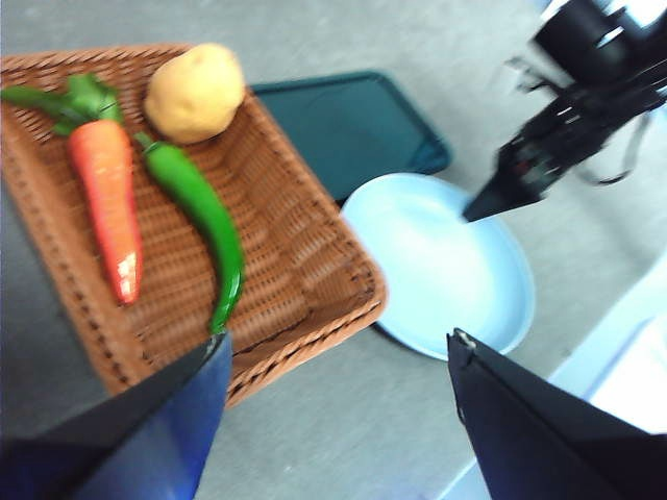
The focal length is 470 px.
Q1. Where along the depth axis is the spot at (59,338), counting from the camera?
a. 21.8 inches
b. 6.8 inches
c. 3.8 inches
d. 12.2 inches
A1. d. 12.2 inches

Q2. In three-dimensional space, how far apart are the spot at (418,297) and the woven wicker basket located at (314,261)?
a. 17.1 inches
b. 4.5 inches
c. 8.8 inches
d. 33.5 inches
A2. b. 4.5 inches

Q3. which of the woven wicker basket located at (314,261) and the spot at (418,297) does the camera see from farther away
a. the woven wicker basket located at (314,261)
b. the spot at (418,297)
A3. b. the spot at (418,297)

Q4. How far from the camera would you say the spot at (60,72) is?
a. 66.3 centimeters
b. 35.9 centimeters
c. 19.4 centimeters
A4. b. 35.9 centimeters

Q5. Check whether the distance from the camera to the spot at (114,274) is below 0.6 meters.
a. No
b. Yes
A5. b. Yes

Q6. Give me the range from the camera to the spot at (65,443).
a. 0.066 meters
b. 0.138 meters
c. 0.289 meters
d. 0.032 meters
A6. a. 0.066 meters

